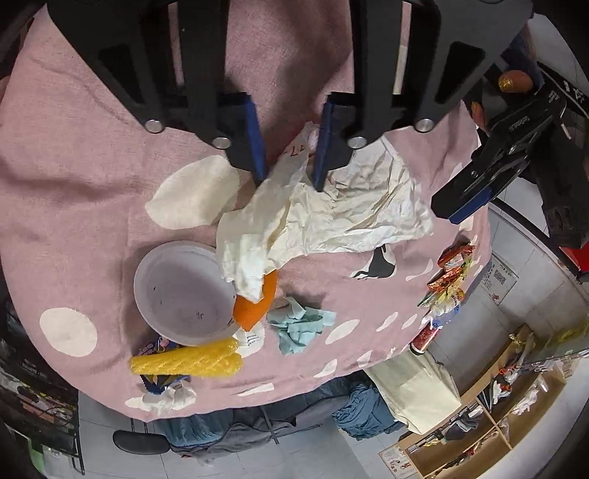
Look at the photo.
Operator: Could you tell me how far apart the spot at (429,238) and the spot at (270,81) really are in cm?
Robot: Around 31.6 cm.
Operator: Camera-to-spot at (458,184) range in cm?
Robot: Around 10.6 cm.
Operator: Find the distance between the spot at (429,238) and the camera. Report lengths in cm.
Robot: Around 30.0 cm.
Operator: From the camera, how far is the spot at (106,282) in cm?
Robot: Around 13.8 cm.
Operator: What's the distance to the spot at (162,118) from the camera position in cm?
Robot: Around 6.1 cm.
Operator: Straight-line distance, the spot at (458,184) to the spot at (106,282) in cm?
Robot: Around 26.3 cm.
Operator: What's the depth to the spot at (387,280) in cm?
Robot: Around 31.9 cm.
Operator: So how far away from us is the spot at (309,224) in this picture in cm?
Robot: Around 13.5 cm.
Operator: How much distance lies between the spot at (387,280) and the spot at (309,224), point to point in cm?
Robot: Around 23.9 cm.
